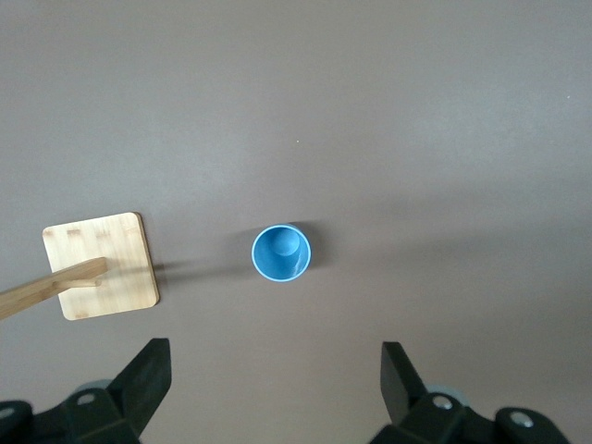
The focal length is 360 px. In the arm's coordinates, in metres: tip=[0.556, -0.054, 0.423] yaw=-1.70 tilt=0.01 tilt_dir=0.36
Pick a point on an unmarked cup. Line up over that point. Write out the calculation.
Unmarked cup: at (280, 253)
Going straight down, the gripper lands at: (294, 244)
Offset right in the picture ≈ -0.023 m
Offset up in the picture ≈ -0.014 m
Picture right, in the arm's axes = (cos(yaw), sin(yaw)) = (cos(-1.70), sin(-1.70)) = (-0.129, -0.992)
Picture up, in the arm's axes = (-sin(yaw), cos(yaw)) = (0.992, -0.129)
Move = offset right × picture right + offset up × picture up = -0.023 × (-0.129, -0.992) + (-0.014) × (0.992, -0.129) = (-0.011, 0.025) m
New position = tip + move = (0.556, -0.054) + (-0.011, 0.025) = (0.545, -0.029) m
Length of the move = √((-0.011)² + 0.025²) = 0.027 m
Lined up to begin with (within 0.02 m)? 0.027 ≥ 0.02, so no
